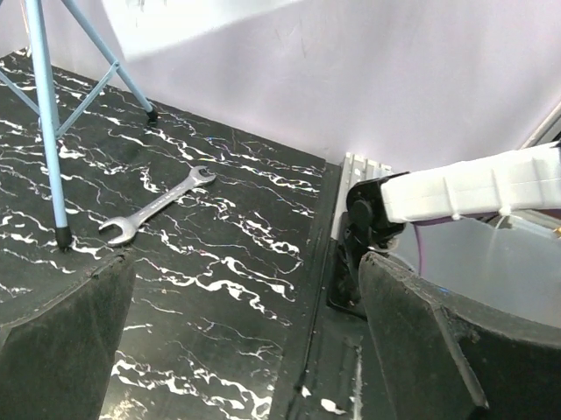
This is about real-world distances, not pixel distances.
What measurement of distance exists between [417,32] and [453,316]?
2.190 feet

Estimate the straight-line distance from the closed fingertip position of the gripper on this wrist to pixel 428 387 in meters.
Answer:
0.08

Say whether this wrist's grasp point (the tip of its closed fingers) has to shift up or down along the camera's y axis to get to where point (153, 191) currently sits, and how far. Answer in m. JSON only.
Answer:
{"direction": "up", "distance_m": 0.049}

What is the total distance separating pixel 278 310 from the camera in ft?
1.63

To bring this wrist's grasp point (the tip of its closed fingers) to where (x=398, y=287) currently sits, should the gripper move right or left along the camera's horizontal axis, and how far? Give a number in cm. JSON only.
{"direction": "right", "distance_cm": 4.8}

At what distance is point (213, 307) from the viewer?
0.47 metres

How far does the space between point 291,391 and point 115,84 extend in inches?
27.28

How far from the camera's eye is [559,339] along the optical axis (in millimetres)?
67

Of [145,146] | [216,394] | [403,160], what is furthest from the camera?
[403,160]

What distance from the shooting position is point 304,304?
20.33 inches

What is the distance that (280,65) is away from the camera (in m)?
0.71

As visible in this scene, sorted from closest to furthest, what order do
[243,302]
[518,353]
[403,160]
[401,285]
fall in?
1. [518,353]
2. [401,285]
3. [243,302]
4. [403,160]

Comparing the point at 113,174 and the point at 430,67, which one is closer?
the point at 113,174

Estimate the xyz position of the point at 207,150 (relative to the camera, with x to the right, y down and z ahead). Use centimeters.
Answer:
(-13.7, -11.2, 70.1)

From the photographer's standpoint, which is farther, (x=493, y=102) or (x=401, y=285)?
(x=493, y=102)

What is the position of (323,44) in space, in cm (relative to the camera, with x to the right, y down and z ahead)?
(7.5, -29.3, 67.6)

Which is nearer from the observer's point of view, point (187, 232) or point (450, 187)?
point (450, 187)

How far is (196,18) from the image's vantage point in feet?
2.26

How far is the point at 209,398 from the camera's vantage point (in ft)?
1.29

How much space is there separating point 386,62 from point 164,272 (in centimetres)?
51.8

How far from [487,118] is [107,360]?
76.4cm

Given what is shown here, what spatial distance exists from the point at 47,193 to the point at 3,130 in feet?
0.57

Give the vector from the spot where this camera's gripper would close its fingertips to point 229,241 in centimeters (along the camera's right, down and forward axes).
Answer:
(-6.3, 2.7, 41.0)

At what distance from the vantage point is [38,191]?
0.52 meters

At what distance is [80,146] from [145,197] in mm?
160

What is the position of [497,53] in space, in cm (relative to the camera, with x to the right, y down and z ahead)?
(35.3, -25.6, 64.4)

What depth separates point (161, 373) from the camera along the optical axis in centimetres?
39.7
